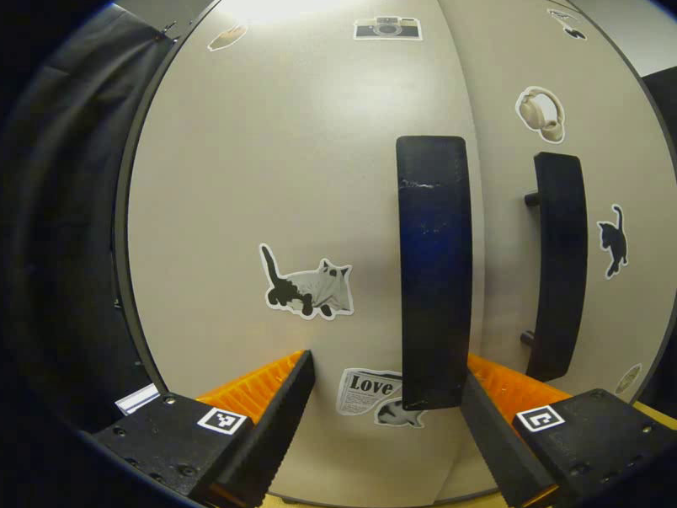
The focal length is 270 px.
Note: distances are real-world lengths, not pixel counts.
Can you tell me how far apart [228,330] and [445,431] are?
171mm

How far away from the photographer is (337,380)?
0.152 metres

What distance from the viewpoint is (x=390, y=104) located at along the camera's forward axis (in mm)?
134

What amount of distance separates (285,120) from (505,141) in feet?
0.453

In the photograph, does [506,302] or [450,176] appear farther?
[506,302]

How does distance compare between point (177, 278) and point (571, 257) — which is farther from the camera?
point (177, 278)

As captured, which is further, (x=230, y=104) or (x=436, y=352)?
(x=230, y=104)

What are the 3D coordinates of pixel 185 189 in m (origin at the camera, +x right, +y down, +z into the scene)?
(-0.107, -0.047, 0.160)

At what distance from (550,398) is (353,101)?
0.657 ft

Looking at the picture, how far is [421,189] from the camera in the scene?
0.098m

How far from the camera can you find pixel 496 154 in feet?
0.427

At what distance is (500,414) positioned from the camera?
0.222 ft

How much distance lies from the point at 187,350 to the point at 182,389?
0.180 feet

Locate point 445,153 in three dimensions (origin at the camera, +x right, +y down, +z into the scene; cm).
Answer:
(4.2, -4.6, 9.4)

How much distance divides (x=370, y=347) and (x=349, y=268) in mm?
54

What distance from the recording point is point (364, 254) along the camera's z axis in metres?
0.143

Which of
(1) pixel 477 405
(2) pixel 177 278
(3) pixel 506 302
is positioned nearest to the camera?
(1) pixel 477 405

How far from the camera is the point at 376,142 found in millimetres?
138

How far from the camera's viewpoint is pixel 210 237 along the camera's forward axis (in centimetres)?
15.8

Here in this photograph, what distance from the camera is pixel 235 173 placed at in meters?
0.152

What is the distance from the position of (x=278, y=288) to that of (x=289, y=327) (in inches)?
1.06

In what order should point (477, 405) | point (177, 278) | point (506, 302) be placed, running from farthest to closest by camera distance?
point (177, 278), point (506, 302), point (477, 405)

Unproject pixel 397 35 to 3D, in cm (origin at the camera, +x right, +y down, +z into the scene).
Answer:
(3.4, -17.7, 12.8)
